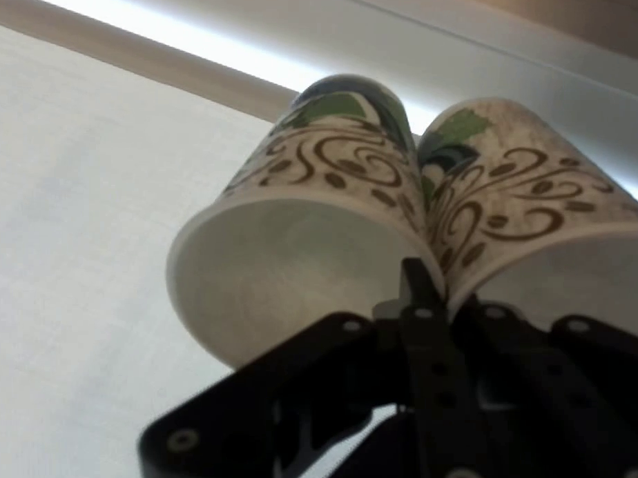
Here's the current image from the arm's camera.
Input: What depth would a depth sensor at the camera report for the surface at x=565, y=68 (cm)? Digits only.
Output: 30.4
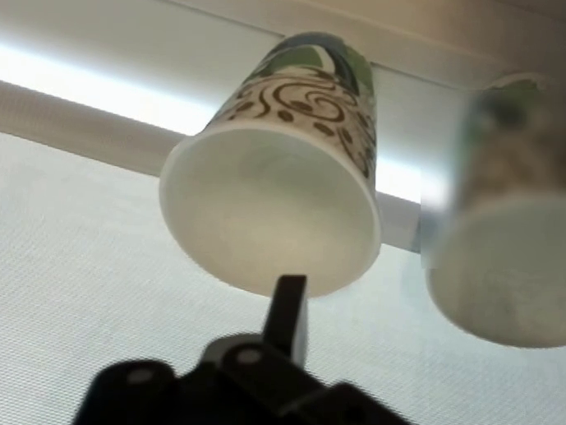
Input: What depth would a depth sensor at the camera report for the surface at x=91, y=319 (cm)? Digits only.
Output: 24.5
